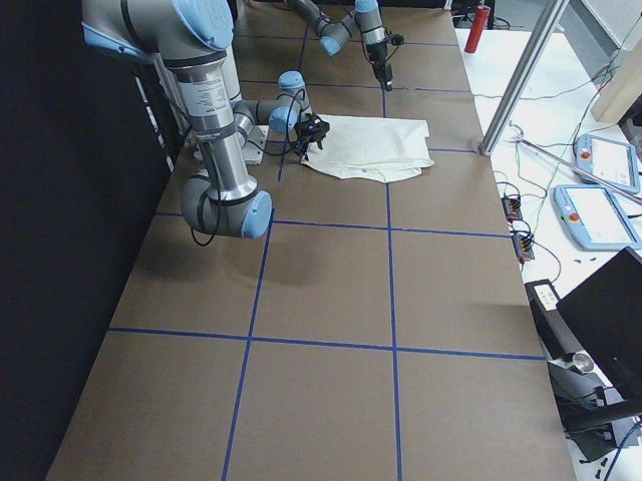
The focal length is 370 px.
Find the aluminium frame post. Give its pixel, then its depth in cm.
(551, 17), 102.0 cm
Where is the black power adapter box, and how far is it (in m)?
(558, 339), 1.067 m
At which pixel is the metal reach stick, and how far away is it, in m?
(570, 163), 1.532 m
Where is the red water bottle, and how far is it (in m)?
(477, 27), 1.962 m
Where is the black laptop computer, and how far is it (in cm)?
(603, 314), 87.8 cm
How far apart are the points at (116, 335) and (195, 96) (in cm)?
71.0
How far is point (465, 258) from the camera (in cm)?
116.9
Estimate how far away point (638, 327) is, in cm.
79.6
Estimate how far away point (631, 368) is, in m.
0.859
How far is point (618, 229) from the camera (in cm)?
132.6
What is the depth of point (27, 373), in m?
0.811
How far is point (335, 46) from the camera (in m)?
1.421
